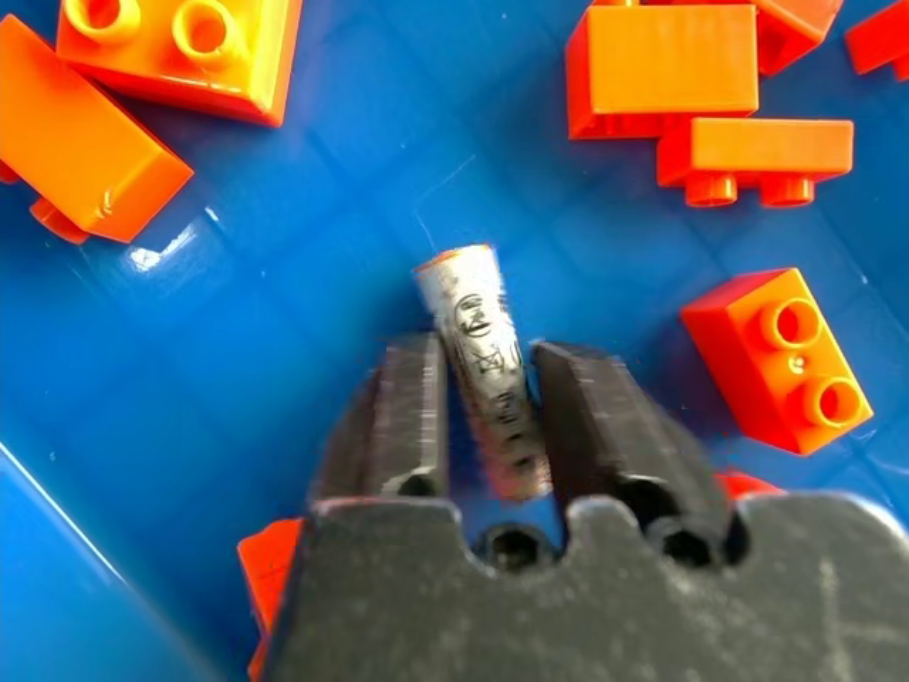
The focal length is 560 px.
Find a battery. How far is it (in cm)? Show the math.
Pixel: (483, 363)
Edge pixels: (451, 250), (519, 500)
Apparent span = √((519 − 451)² + (500 − 250)²) = 259 px
True span ≈ 4.8 cm
Distance from the camera = focal length × true span ÷ apparent span = 560 × 4.8 ÷ 259 = 10.4 cm
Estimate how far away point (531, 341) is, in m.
0.116
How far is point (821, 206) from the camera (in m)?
0.120
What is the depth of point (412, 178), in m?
0.112
